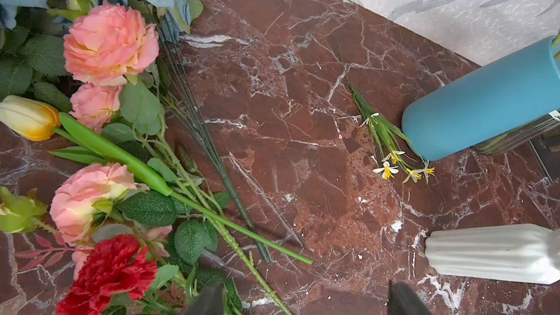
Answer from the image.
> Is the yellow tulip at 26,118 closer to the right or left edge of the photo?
left
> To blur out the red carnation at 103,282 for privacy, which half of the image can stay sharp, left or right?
right
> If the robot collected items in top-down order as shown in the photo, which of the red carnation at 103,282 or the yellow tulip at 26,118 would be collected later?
the red carnation
